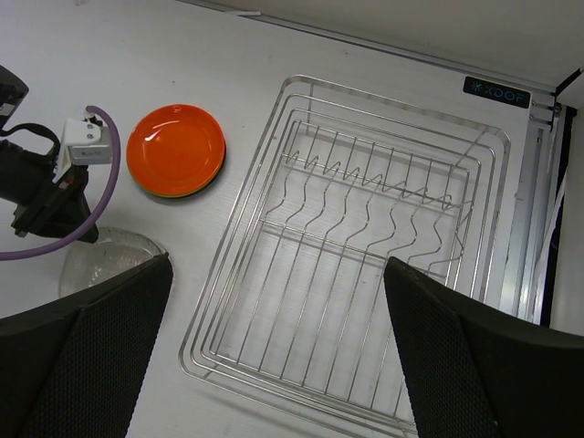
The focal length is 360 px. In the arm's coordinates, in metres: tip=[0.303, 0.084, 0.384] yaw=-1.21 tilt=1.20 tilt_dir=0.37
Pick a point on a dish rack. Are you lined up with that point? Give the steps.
Dish rack: pixel (361, 178)
Where the gripper would land if it went straight down: (294, 317)
Offset right in the image ≈ 0.103 m
Offset up in the image ≈ 0.209 m
Image right, in the arm's axes = (cos(yaw), sin(yaw)) = (cos(-1.21), sin(-1.21)) = (0.353, -0.936)
Image up, in the arm's axes = (-sin(yaw), cos(yaw)) = (0.936, 0.353)
Move = offset right · image right + offset up · image up = 0.103 · (0.353, -0.936) + 0.209 · (0.936, 0.353) = (0.232, -0.023) m
New position = tip + move = (0.303, 0.084) + (0.232, -0.023) = (0.535, 0.061) m
Distance to move = √(0.232² + (-0.023)²) = 0.233 m
Lined up (within 0.02 m)? 0.233 ≥ 0.02, so no
